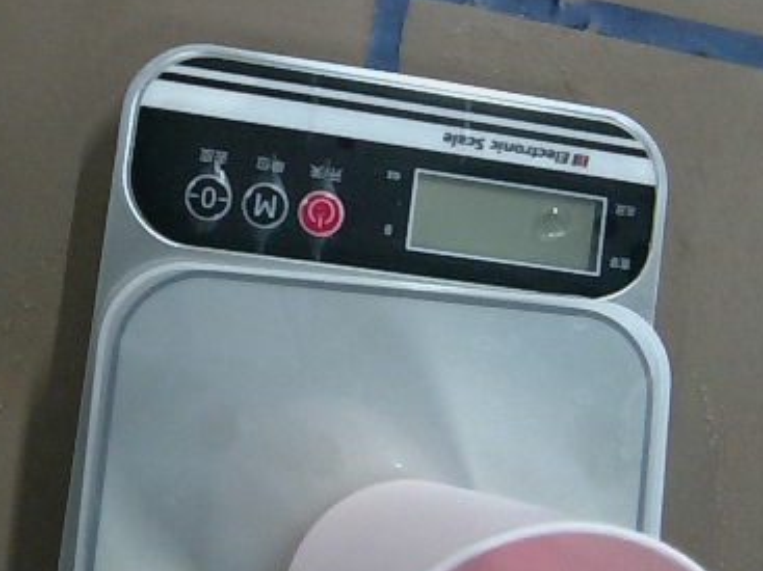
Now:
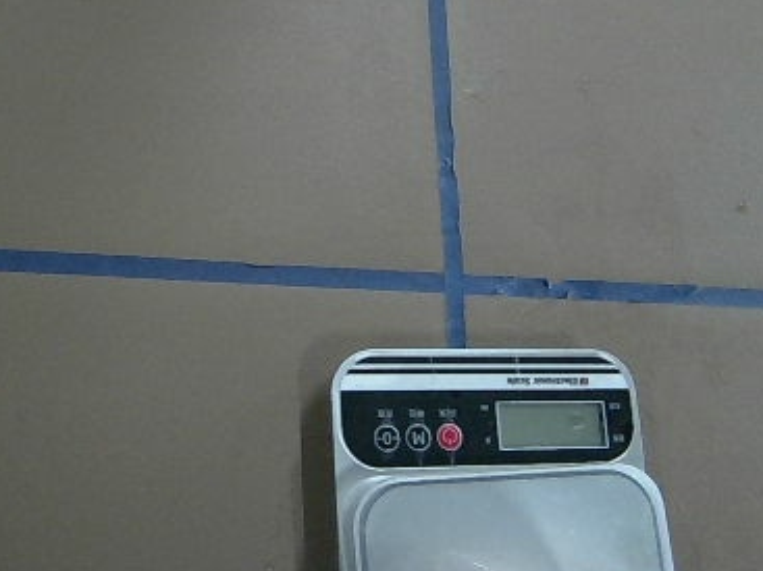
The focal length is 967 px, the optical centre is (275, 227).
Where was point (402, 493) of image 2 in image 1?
[203, 288]
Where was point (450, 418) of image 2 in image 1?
[328, 182]
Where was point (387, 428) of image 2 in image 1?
[212, 181]
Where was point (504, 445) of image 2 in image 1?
[414, 242]
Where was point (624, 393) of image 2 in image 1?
[647, 193]
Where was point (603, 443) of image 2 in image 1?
[591, 267]
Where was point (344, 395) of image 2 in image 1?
[145, 114]
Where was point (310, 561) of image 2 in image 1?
[62, 376]
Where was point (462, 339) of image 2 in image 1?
[390, 64]
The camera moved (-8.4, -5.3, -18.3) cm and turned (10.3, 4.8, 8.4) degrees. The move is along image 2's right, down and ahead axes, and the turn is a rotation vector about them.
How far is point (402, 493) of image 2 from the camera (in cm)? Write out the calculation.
Match in image 1: (203, 288)
Lens distortion: small
Corrected for the turn = (203, 288) rotated by (-10.3, -4.8, -8.4) degrees = (141, 484)
Disparity in x = 141 - 402 = -261 px
Pixels from centre = 141 - 275 = -134 px
Depth = (focal length * move right - pixels from centre * move ahead) / disparity = (967 * (-8.4) - (-134) * (-18.3)) / (-261) = (-8122.8 - 2452.2) / (-261) = -10575 / (-261) = 40.5 cm
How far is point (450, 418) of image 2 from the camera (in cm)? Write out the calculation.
Match in image 1: (328, 182)
Lens distortion: small
Corrected for the turn = (328, 182) rotated by (-10.3, -4.8, -8.4) degrees = (253, 355)
Disparity in x = 253 - 450 = -197 px
Pixels from centre = 253 - 275 = -22 px
Depth = (focal length * move right - pixels from centre * move ahead) / disparity = (967 * (-8.4) - (-22) * (-18.3)) / (-197) = (-8122.8 - 402.6) / (-197) = -8525.4 / (-197) = 43.3 cm
